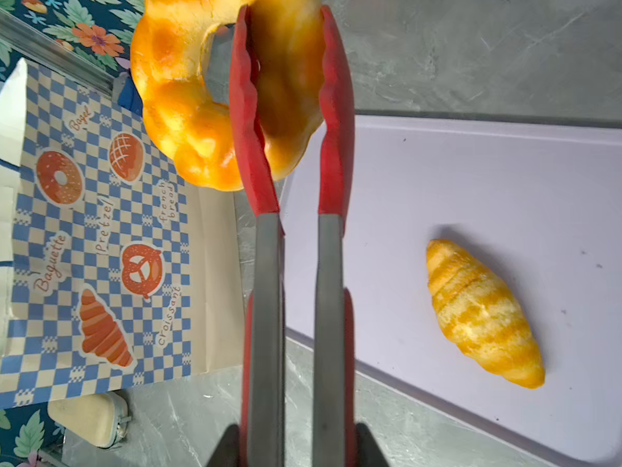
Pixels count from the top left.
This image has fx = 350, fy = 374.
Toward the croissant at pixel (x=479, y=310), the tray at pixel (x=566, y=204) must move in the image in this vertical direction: down.
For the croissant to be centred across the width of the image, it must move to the left.
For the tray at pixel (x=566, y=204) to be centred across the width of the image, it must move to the left.
